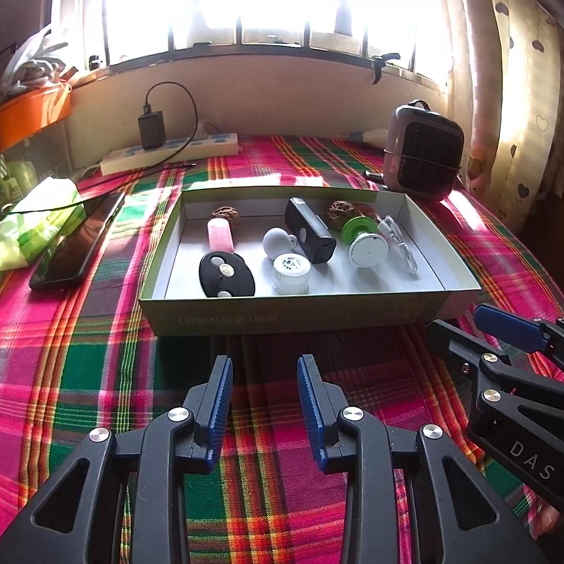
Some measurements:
<question>Would cropping away the left half of the photo leave the dark phone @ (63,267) in it?</question>
<answer>no</answer>
<question>Would someone who claims the dark phone lies right of the image centre be mistaken?</question>
<answer>yes</answer>
